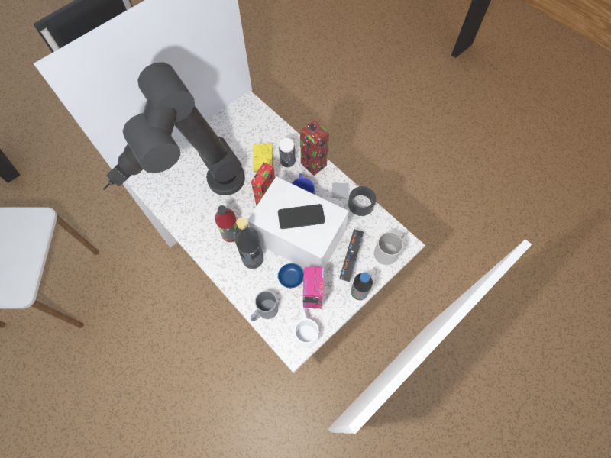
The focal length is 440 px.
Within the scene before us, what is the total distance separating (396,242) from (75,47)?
1.133 m

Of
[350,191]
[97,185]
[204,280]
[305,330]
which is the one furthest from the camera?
[97,185]

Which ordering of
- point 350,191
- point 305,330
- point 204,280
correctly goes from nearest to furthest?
point 305,330 < point 350,191 < point 204,280

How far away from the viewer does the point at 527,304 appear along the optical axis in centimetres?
219.2

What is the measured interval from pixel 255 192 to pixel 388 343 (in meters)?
1.046

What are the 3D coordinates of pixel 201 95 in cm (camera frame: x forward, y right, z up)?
(169.2, -39.7, 50.8)

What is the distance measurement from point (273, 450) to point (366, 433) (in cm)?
41.4

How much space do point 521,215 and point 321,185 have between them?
4.311 ft

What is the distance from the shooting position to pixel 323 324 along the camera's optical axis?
146.4 cm

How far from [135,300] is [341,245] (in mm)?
1192

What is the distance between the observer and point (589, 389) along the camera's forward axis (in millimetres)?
2026

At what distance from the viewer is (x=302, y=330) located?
1.452 metres

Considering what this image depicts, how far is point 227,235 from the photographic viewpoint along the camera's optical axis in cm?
153.1

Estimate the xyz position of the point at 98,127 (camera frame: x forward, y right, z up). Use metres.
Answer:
(1.454, -0.676, 0.331)

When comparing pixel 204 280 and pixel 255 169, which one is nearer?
pixel 255 169

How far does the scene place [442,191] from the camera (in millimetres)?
2456

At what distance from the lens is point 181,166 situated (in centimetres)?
172.0

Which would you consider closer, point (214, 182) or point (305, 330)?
point (305, 330)

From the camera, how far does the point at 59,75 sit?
4.050 ft

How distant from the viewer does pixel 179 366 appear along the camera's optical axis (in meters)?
2.071

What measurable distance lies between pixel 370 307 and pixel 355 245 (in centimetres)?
74.6

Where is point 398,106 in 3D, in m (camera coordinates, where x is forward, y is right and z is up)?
(2.703, 0.565, 0.746)

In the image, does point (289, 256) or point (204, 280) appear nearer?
point (289, 256)
